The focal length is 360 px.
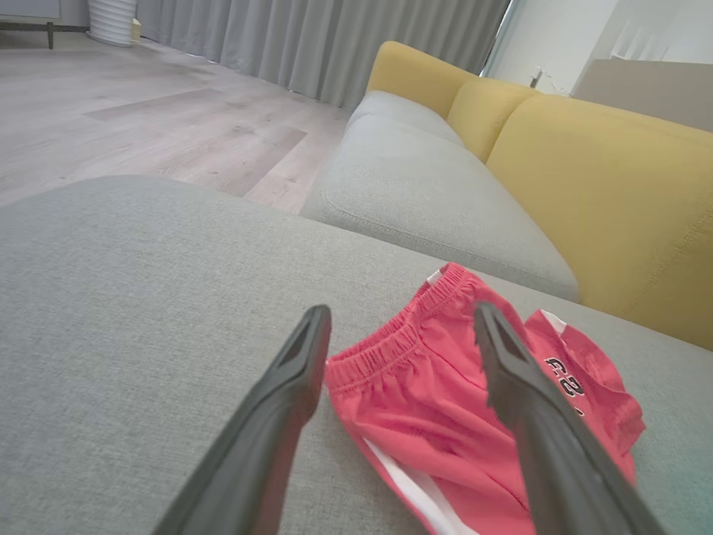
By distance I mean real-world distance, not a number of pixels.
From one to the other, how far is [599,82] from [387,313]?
1.722 meters

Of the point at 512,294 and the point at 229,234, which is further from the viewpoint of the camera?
the point at 512,294

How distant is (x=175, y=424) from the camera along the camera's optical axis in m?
0.195

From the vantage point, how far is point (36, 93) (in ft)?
5.135

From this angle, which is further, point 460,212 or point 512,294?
point 460,212

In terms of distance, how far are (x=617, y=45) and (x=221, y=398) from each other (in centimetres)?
205.8

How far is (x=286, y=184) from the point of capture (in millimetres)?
1539

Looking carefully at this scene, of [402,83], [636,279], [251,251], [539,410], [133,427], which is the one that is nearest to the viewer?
[539,410]

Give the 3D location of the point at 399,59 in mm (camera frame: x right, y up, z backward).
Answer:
(306, 1483, -2608)

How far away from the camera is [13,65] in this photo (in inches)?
70.36

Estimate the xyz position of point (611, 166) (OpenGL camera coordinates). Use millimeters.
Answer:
(571, 230, -757)

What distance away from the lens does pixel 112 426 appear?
18.7cm

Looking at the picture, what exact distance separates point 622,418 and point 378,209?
479 mm

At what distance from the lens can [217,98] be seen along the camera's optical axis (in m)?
2.398

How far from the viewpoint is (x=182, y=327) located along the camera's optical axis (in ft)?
0.820

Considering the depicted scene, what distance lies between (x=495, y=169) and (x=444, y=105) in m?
1.454

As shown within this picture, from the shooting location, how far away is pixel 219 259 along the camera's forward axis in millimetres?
325

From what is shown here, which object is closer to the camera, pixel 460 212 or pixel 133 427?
pixel 133 427

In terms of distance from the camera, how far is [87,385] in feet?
0.664

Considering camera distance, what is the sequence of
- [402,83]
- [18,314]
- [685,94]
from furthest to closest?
[402,83]
[685,94]
[18,314]

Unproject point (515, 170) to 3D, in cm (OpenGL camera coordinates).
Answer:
(55.9, 34.4, -124.0)

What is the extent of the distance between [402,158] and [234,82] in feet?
8.528

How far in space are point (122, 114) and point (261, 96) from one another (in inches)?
53.84
